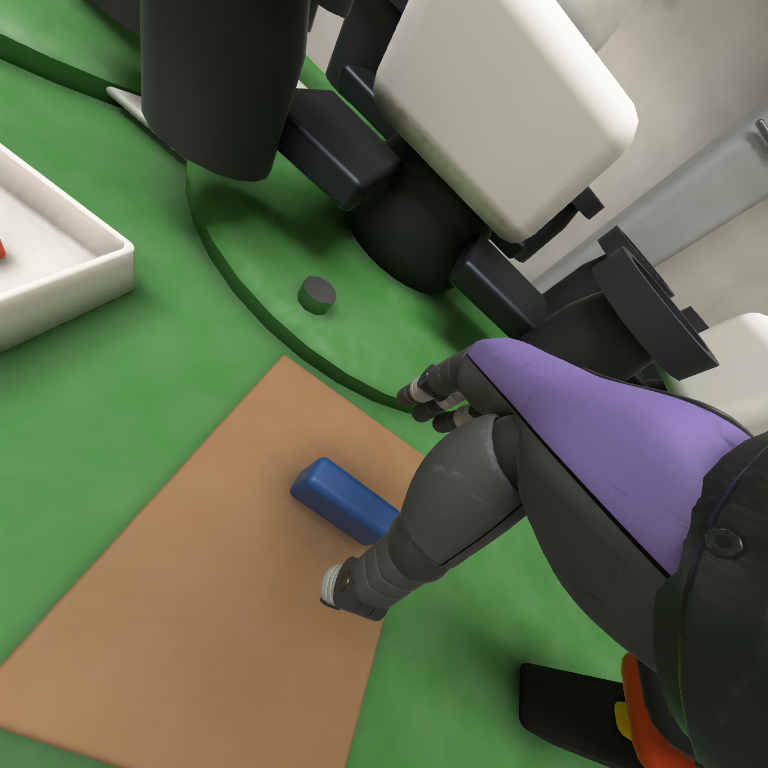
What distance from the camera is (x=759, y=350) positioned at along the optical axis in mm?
450

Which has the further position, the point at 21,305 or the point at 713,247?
the point at 713,247

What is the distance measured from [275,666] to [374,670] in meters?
0.087

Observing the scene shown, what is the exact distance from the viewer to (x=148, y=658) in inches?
6.94

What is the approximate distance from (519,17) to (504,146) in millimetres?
89

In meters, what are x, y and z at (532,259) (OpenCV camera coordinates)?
(1.512, -1.268, 3.071)

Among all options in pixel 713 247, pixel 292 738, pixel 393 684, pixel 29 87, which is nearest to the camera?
pixel 292 738

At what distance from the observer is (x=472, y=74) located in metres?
0.294

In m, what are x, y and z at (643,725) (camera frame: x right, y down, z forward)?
(0.160, 0.210, 0.185)

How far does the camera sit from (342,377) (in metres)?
0.351

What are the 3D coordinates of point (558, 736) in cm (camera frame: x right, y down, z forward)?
(15.1, 30.5, 26.1)

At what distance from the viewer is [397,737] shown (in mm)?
233

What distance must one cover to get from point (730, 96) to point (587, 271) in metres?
3.046

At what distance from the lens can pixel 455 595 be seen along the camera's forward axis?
31.7 cm

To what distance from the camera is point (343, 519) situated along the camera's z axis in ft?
0.810

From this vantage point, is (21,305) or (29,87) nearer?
(21,305)

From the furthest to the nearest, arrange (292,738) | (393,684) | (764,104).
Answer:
(764,104)
(393,684)
(292,738)

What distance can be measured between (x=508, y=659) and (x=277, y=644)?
0.834 feet

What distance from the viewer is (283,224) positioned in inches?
15.25

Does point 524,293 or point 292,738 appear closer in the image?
point 292,738

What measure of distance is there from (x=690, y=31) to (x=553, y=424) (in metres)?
3.505

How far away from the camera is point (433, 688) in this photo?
0.864ft

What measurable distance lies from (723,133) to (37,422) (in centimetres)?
348.3
